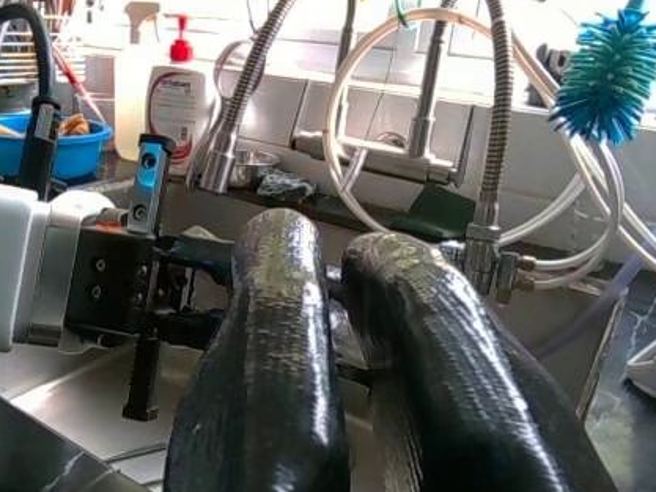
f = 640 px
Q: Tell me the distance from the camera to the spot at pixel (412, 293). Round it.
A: Around 3 inches.
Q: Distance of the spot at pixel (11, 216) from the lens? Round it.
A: Close to 8 inches.
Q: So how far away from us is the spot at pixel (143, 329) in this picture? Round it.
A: Roughly 10 inches.
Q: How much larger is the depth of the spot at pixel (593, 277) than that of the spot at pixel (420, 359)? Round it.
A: Just about 19 inches.
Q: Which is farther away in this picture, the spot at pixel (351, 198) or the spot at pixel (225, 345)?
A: The more distant is the spot at pixel (351, 198).
